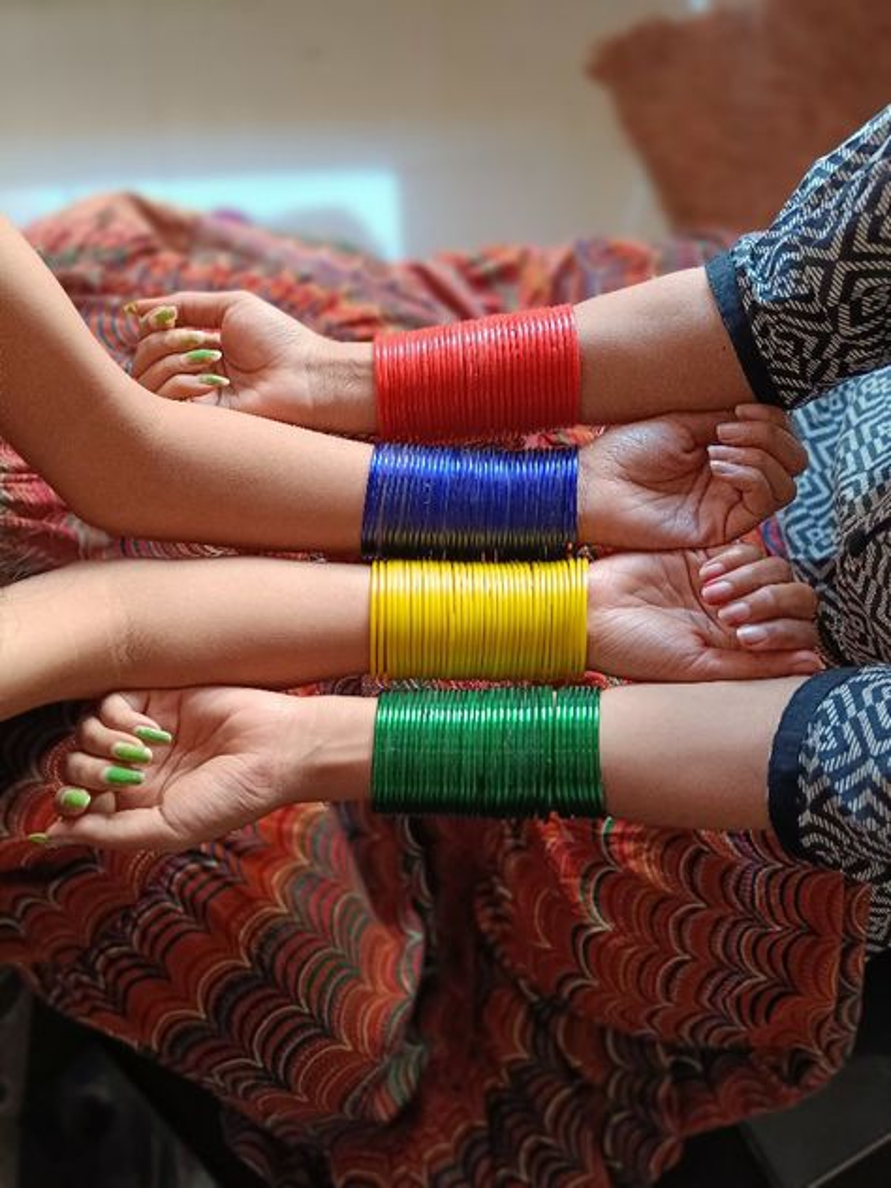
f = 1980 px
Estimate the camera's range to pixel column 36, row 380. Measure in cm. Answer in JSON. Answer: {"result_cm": 101}
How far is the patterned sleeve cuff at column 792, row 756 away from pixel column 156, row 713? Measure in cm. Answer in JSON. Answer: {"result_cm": 33}
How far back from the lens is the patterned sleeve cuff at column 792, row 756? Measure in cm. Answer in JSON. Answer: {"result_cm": 99}
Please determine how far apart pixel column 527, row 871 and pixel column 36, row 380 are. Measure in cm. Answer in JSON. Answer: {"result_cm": 40}
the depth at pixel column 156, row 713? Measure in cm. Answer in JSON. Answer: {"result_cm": 106}
